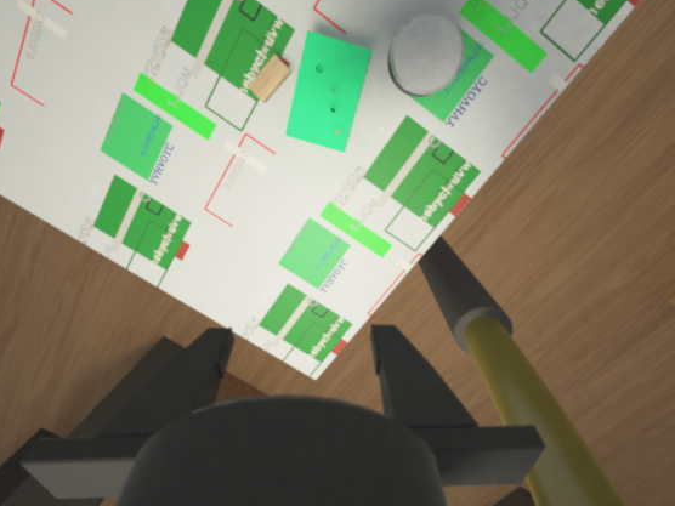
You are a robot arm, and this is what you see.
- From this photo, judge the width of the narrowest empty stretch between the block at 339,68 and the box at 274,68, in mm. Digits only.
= 17
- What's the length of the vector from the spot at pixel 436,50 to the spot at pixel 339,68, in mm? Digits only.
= 113
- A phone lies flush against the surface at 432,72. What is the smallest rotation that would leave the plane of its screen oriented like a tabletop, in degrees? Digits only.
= 0
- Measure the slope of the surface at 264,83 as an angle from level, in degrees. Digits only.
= 0
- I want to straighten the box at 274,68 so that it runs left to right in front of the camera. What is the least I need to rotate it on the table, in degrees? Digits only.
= 44
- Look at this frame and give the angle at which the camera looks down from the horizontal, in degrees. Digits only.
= 69
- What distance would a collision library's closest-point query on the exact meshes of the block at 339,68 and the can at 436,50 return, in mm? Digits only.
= 21
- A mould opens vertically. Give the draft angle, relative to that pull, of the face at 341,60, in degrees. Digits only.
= 90
